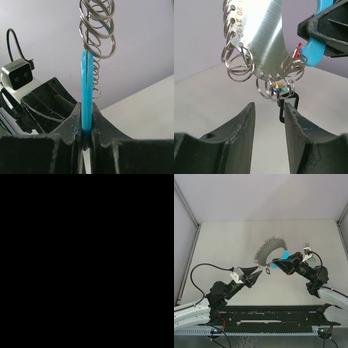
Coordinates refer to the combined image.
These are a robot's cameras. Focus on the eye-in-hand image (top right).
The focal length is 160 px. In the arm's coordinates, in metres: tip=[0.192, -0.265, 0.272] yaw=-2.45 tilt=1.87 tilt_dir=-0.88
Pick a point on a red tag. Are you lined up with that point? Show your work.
Red tag: at (297, 50)
Spot straight below the gripper: (269, 106)
Error right in the image: about 0.028 m
Error up in the image: about 0.035 m
Image right, in the arm's axes = (cos(yaw), sin(yaw)) = (cos(-2.45), sin(-2.45)) = (-0.770, -0.638)
Image up, in the arm's axes = (-sin(yaw), cos(yaw)) = (0.638, -0.770)
Move = error right * image right + error up * image up = 0.028 * (-0.770, -0.638) + 0.035 * (0.638, -0.770) = (0.001, -0.045) m
New position = tip + move = (0.192, -0.265) + (0.001, -0.045) = (0.193, -0.310) m
Distance to move = sqrt(0.001^2 + (-0.045)^2) = 0.045 m
Lined up (within 0.02 m)? 0.045 >= 0.02, so no
